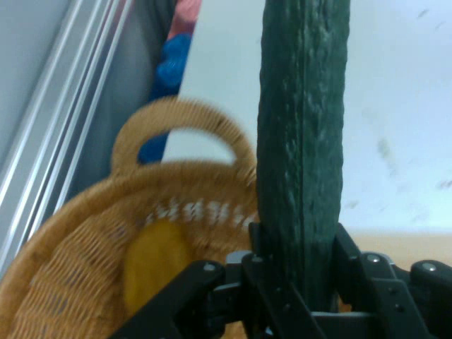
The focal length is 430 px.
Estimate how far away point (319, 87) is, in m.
0.136
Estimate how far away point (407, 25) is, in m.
0.461
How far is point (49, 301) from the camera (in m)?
0.331
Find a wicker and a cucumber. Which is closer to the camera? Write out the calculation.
Wicker: at (64, 283), depth ≈ 33.8 cm
Cucumber: at (303, 140), depth ≈ 13.8 cm
Depths: 13.8 < 33.8
Closer to the camera: cucumber
